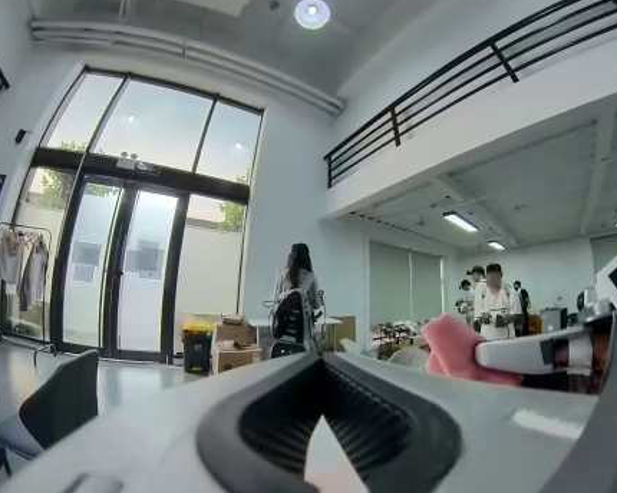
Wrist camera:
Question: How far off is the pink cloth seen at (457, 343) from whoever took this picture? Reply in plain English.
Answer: Close to 0.6 feet.

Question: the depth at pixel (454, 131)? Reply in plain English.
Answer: Around 5.4 feet.

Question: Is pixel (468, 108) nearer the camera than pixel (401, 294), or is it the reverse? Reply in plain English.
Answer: Closer: pixel (468, 108)

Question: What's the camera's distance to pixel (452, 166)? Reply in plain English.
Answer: Close to 5.9 feet.

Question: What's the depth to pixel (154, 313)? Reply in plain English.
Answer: Estimated at 7.7 feet.

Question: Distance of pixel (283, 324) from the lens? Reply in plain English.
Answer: Around 5.5 feet.

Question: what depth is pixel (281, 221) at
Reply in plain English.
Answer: Depth: 10.2 feet.

